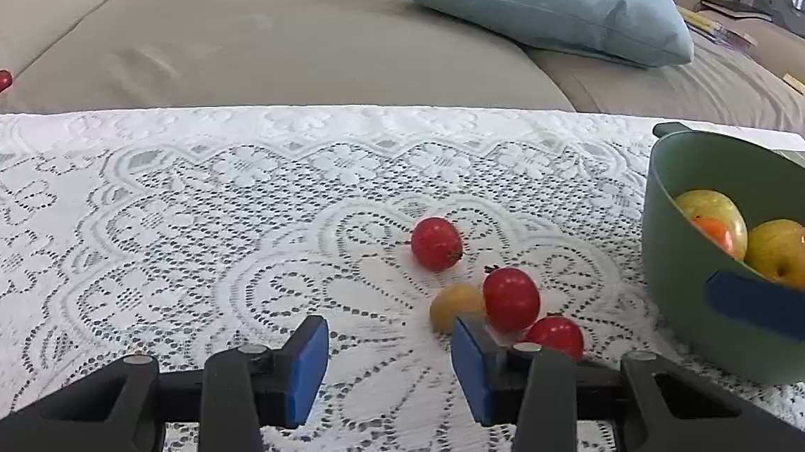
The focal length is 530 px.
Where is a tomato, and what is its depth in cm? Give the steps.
Pixel: (512, 298)
Opposite edges: (506, 268), (518, 330)
Apparent size = √((518 − 506)² + (330 − 268)²) = 63 px
Physical size ≈ 3.3 cm
Depth = focal length × physical size / apparent size = 530 × 3.3 / 63 = 27.8 cm
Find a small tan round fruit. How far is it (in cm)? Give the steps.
Pixel: (469, 295)
Opposite edges: (430, 319), (481, 291)
Apparent size = √((481 − 430)² + (319 − 291)²) = 58 px
Physical size ≈ 3.0 cm
Depth = focal length × physical size / apparent size = 530 × 3.0 / 58 = 27.4 cm
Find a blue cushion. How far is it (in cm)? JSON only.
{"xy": [547, 0], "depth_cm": 68.3}
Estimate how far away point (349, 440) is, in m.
0.21
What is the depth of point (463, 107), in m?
0.54
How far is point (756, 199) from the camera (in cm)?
32.8
